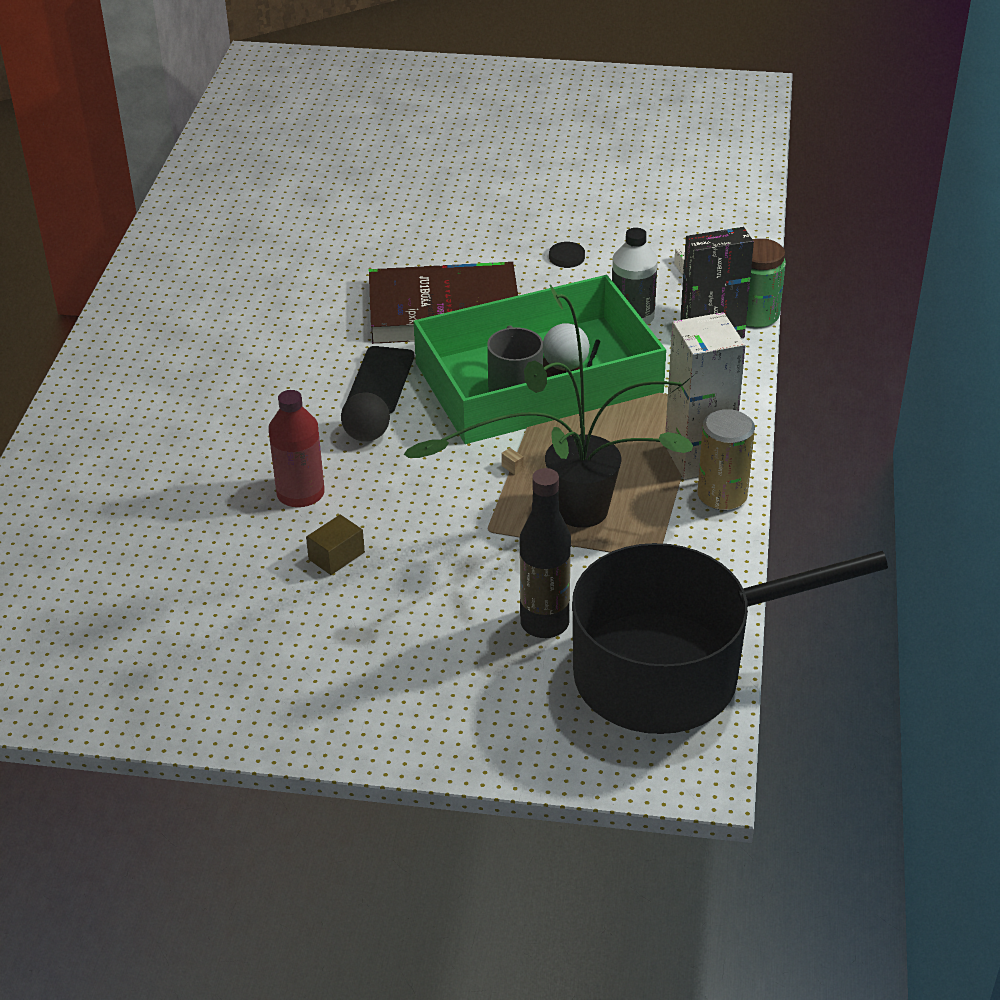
Between the box at 711,382 and the ball at 365,417, how far is it?
A) 0.47 m B) 0.26 m
A
How far back from the lens is the jar at 765,283?
A) 0.87 m B) 2.57 m C) 4.42 m D) 1.50 m
B
Please report the distance between the lens and the point at 851,682.
A) 5.21 m B) 8.32 m C) 2.05 m D) 3.27 m
D
How distant is the point at 418,346 from the jar at 765,283?
A) 0.16 m B) 0.51 m C) 0.90 m D) 0.29 m
B
Please give distance of the point at 782,366 from the point at 118,434.
A) 3.54 m B) 1.93 m
B
Give me the range from the camera to the ball at 365,417.
A) 1.69 m B) 2.40 m
B
How far back from the lens is the point at 418,346?
A) 2.54 m B) 1.36 m
A
